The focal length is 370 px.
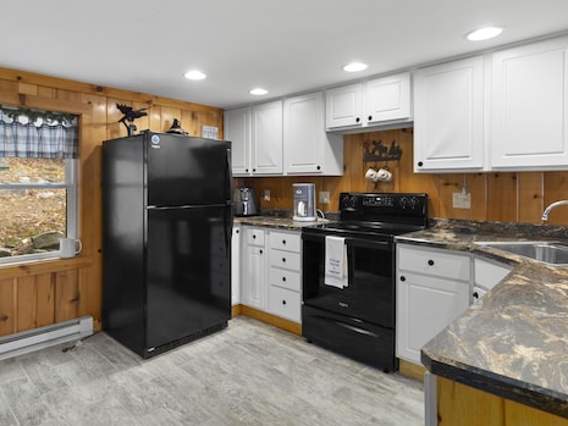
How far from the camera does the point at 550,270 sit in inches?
66.8

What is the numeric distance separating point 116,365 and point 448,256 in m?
2.36

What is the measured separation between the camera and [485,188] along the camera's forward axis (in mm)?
2790

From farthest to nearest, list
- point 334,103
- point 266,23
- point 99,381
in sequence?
point 334,103
point 99,381
point 266,23

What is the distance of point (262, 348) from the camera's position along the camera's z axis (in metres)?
2.96

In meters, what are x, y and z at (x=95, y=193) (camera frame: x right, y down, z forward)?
(-1.65, -0.17, 3.06)

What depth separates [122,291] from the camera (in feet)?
9.45

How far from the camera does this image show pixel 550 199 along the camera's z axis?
256 centimetres

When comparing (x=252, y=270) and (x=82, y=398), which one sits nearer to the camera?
(x=82, y=398)

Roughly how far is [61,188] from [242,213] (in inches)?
69.2

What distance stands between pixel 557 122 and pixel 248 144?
100 inches

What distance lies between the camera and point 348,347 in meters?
2.83

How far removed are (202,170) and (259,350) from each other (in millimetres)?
1520

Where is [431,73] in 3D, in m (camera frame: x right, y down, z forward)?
(1.03, -0.99, 2.66)

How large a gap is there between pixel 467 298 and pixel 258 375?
4.62 feet

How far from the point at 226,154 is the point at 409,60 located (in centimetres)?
162

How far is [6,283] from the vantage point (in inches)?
103

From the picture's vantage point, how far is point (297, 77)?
2.99m

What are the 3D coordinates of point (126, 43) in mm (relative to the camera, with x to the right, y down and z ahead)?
(-982, -1058, 2155)

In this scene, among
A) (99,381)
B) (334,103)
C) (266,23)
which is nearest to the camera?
(266,23)

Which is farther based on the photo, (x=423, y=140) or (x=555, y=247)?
(x=423, y=140)

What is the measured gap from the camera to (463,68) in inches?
99.7

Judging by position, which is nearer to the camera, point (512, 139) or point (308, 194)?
point (512, 139)
